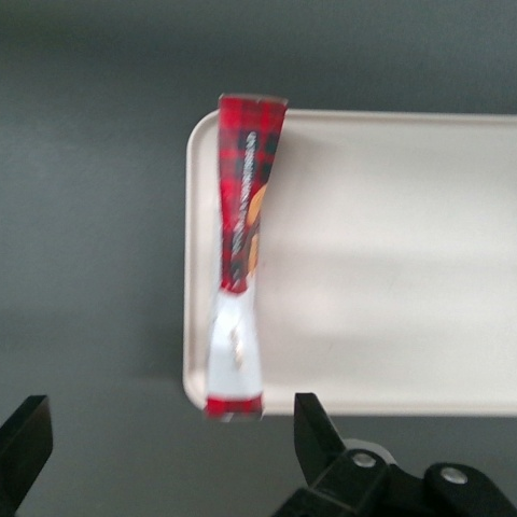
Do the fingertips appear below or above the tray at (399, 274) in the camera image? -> Below
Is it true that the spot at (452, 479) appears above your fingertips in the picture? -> No
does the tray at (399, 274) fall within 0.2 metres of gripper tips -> No
